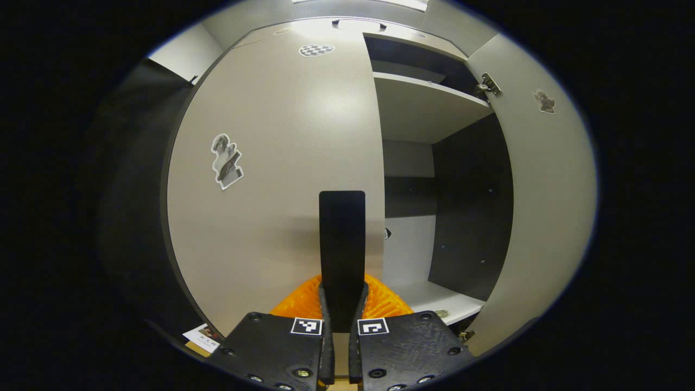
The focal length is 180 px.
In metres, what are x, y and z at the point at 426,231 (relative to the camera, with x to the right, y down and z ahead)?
(0.226, 0.106, 0.447)

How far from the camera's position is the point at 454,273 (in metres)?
0.33

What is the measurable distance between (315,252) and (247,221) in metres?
0.07

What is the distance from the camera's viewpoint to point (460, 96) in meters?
0.17

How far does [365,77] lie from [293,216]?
0.17 m

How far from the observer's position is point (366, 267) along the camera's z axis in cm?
13.6

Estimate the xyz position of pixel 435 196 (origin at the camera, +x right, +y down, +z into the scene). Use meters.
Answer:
(0.252, -0.004, 0.445)

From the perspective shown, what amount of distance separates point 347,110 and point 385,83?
0.322ft

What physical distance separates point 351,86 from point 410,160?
1.143 ft

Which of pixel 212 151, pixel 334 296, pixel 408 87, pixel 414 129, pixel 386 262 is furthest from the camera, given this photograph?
pixel 386 262

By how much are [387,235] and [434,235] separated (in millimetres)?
146

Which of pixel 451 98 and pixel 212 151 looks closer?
pixel 212 151

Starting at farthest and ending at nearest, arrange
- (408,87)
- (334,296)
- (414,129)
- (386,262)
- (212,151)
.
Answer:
(386,262) → (414,129) → (408,87) → (212,151) → (334,296)

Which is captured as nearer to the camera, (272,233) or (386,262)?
(272,233)

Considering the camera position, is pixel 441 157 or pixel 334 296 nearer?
pixel 334 296

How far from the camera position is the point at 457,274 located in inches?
12.48

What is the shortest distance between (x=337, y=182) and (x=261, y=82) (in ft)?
0.52

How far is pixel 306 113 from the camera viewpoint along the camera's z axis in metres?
0.14

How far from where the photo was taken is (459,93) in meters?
0.17

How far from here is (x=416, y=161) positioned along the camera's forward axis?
1.454 ft

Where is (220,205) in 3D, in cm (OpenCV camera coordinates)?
(-11.5, 0.8, 12.9)

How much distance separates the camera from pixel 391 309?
0.249 ft

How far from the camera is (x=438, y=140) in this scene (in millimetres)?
398
